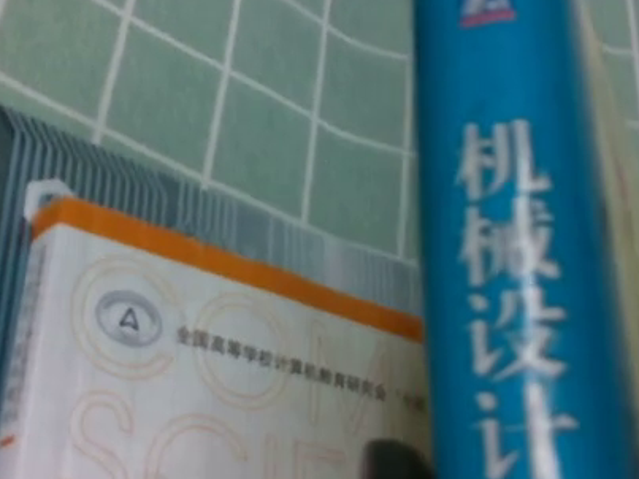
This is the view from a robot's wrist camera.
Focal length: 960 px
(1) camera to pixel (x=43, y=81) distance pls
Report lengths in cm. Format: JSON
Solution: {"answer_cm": 29.9}
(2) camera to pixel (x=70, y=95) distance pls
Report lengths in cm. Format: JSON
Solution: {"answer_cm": 30.3}
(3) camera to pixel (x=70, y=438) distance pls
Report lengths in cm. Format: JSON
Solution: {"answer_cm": 17.2}
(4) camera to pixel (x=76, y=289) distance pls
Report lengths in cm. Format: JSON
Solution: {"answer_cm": 18.5}
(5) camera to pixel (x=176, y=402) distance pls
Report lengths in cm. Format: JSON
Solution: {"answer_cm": 18.8}
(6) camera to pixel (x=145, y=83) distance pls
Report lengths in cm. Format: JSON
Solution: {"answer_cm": 32.6}
